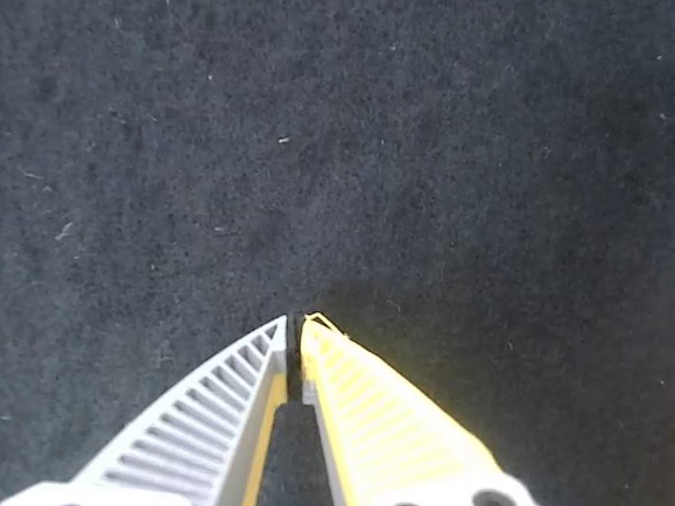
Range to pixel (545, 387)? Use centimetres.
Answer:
14.5 centimetres
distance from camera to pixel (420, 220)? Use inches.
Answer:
5.7 inches
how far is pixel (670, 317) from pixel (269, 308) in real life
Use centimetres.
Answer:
10.8 centimetres
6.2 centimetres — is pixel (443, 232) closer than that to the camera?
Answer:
nope
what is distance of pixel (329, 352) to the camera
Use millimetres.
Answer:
117 millimetres
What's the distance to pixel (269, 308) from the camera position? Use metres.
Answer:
0.142 metres
